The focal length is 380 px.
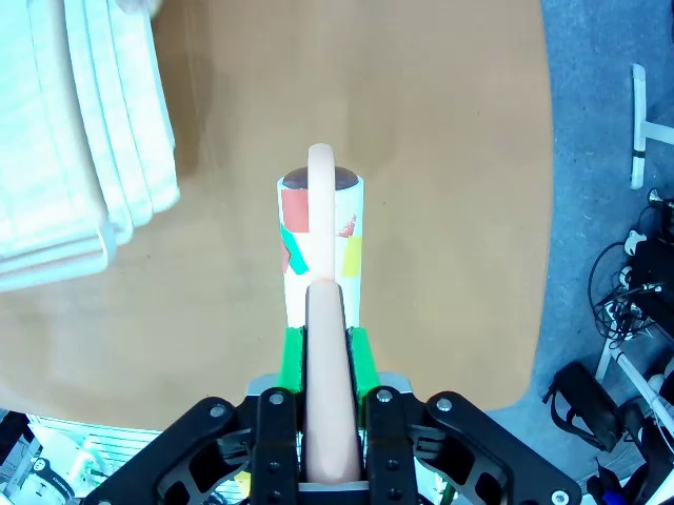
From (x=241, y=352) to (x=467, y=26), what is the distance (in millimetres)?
456

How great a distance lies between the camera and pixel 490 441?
0.09m

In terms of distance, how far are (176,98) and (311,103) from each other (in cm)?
14.2

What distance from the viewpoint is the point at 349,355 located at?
0.13 metres

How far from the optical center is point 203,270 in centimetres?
42.2

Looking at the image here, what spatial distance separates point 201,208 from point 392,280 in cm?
22.4

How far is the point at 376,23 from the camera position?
317 millimetres

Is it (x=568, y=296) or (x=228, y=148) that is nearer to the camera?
(x=228, y=148)

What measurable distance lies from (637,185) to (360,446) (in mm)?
1290

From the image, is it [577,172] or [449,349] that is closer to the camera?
[449,349]

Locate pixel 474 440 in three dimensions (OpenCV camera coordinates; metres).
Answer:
(0.036, 0.047, 0.088)

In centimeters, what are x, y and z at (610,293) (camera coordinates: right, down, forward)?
(98.8, 11.9, 113.2)

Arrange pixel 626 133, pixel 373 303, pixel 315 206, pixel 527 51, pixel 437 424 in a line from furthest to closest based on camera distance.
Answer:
1. pixel 626 133
2. pixel 373 303
3. pixel 527 51
4. pixel 315 206
5. pixel 437 424

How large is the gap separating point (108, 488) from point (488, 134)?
1.312ft

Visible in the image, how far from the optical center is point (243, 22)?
317 mm

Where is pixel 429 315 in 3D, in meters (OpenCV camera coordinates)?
(0.108, 0.064, 0.437)

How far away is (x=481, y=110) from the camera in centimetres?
34.6

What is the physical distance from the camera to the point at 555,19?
2.538 ft

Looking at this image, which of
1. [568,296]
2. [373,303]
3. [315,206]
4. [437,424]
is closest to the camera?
[437,424]

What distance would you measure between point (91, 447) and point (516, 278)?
0.96m

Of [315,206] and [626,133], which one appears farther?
[626,133]

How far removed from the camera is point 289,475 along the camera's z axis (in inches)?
3.02

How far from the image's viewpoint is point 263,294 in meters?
0.43
